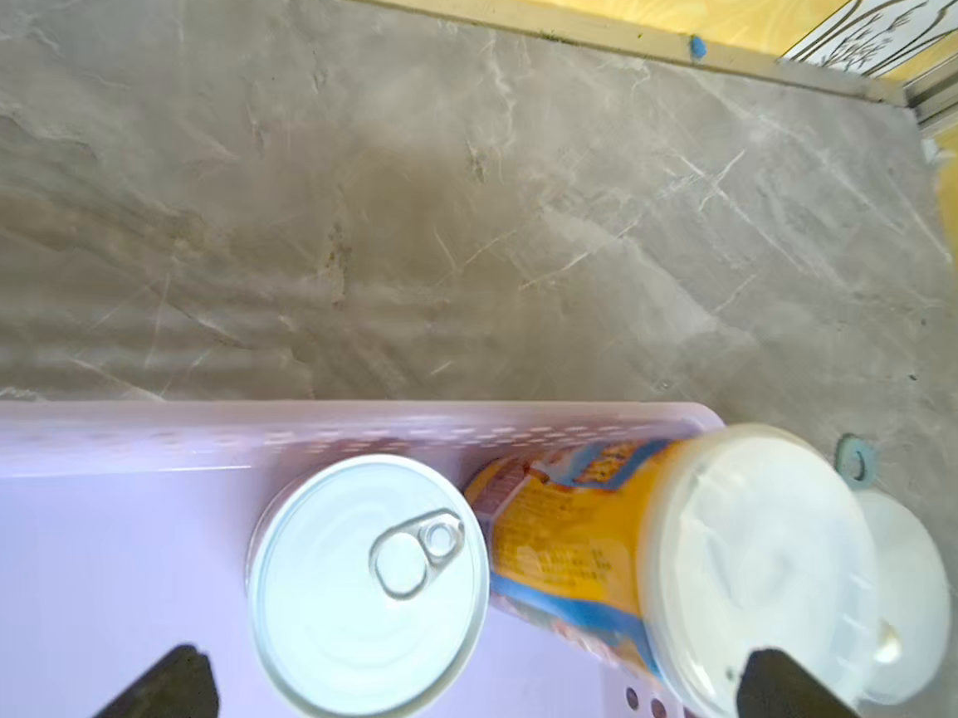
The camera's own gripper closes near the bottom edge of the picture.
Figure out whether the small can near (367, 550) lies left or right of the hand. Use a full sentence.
To line up with the small can near (367, 550), the gripper must shift left.
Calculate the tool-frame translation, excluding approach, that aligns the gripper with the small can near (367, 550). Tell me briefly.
Go 0.031 m left and 0.039 m down.
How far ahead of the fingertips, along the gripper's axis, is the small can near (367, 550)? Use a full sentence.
Depth-wise, along the approach, the small can near (367, 550) lies in front of the fingers by 0.069 m.
